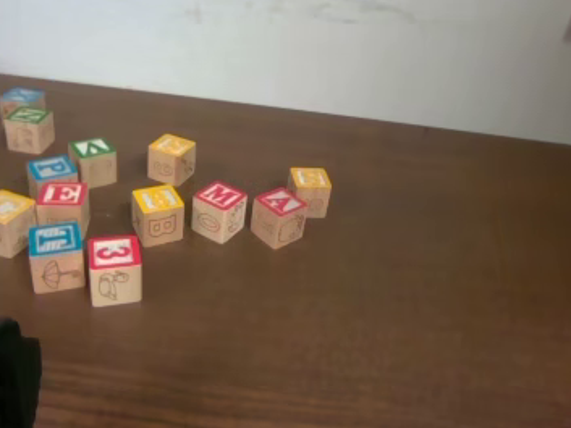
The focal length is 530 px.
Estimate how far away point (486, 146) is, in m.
0.625
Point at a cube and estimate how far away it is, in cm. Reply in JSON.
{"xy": [220, 201], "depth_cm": 39.2}
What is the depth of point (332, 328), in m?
0.337
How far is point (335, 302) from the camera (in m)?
0.356
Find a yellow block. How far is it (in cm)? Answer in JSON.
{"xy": [156, 199], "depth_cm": 38.2}
